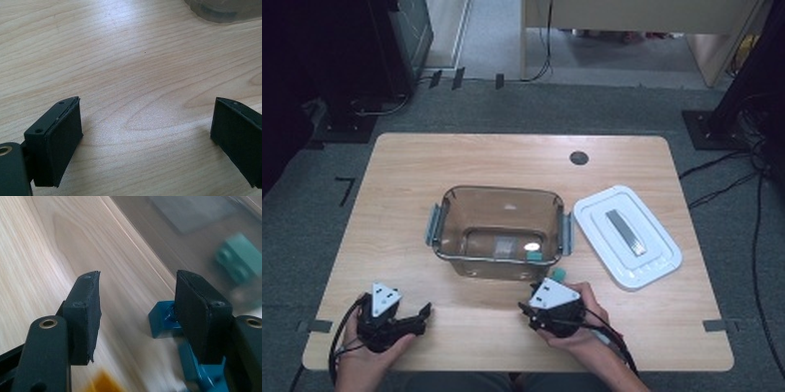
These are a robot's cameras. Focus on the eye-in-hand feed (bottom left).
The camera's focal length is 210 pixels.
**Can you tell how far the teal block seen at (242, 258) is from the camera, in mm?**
141 millimeters

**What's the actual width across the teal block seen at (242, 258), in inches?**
1.2 inches

